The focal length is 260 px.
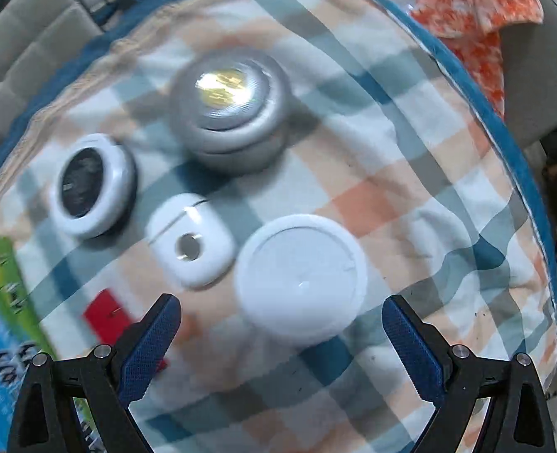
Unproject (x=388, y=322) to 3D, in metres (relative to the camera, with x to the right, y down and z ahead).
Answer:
(0.049, 0.043, 0.101)

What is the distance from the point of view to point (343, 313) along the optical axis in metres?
0.120

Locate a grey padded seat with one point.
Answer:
[13, 63]

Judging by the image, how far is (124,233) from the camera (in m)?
0.151

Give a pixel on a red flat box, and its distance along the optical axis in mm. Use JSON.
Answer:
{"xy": [110, 314], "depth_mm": 143}

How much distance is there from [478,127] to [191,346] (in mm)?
262

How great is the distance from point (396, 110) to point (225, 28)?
13.8 centimetres

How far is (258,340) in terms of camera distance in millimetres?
145

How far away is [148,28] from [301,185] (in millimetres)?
191

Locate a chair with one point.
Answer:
(547,74)

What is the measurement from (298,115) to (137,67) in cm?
13.8

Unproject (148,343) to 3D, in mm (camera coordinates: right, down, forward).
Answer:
(-46, 41, 75)

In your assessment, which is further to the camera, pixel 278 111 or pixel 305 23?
pixel 305 23

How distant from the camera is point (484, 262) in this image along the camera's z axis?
0.139m

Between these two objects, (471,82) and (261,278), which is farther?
(471,82)

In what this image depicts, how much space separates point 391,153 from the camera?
142 millimetres

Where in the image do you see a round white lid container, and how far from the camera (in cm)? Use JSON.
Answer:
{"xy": [301, 281], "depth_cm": 12.1}

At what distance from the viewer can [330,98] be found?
145 millimetres

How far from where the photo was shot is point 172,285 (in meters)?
0.148

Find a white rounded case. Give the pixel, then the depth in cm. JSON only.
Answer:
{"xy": [191, 248], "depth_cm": 14.1}

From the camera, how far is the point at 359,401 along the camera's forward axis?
0.138m
